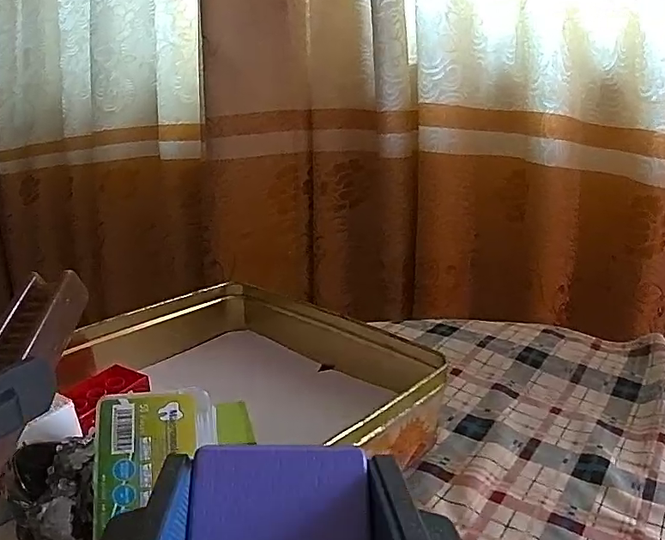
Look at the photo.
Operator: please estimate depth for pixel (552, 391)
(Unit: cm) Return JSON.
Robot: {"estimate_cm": 35.4}
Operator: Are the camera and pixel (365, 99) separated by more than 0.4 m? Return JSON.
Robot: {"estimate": true}
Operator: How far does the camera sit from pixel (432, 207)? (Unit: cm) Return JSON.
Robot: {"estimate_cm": 71.0}
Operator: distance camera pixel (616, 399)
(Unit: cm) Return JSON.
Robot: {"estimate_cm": 33.8}
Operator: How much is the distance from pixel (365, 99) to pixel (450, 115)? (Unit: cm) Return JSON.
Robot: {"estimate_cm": 13.9}
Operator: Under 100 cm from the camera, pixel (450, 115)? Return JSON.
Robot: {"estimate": true}
